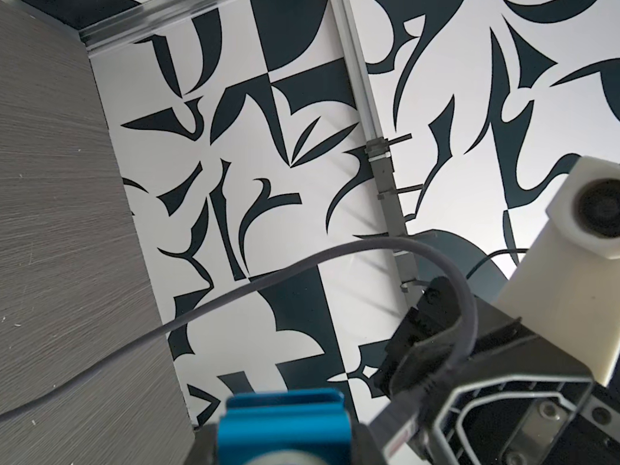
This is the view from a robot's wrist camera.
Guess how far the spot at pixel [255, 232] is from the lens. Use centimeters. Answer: About 74.4 cm.
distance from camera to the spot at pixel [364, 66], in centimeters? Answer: 67.6 cm from the camera.
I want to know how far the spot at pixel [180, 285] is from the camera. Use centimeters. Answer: 77.4 cm.
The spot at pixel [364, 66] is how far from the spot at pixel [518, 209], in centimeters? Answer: Around 34.2 cm, point to point.
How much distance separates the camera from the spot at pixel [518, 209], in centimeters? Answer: The depth is 69.5 cm.
